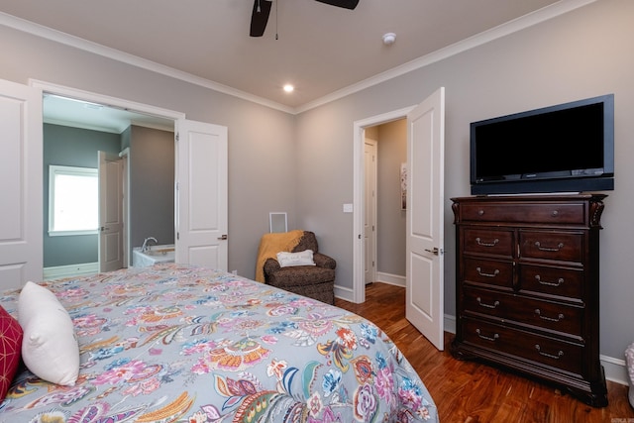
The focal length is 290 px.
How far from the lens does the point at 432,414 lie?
1225 mm

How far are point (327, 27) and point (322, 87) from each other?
123 centimetres

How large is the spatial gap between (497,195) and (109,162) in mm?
5765

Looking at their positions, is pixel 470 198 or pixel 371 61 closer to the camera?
pixel 470 198

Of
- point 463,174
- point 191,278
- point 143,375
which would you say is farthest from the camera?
point 463,174

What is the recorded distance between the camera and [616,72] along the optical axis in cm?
202

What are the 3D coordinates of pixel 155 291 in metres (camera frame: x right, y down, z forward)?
(-0.92, 0.46, 1.63)

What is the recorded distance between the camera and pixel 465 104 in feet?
8.83

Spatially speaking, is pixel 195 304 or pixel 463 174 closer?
pixel 195 304

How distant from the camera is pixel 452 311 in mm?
2793

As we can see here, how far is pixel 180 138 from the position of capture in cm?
324

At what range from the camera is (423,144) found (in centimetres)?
273

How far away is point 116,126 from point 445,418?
20.7 feet

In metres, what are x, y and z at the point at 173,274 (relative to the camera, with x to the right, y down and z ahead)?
(-1.01, 0.45, 2.02)

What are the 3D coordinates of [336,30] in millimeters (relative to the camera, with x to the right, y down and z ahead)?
(166, -1553, 2457)

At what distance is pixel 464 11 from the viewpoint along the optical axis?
7.34 ft

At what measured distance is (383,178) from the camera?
4738mm

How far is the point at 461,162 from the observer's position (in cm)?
270

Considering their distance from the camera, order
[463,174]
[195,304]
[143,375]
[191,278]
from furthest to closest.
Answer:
[463,174]
[191,278]
[195,304]
[143,375]

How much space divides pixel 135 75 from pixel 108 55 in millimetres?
256

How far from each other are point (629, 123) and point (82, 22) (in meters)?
4.23

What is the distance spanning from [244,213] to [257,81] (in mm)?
1668

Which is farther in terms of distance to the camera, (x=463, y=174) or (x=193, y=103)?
(x=193, y=103)
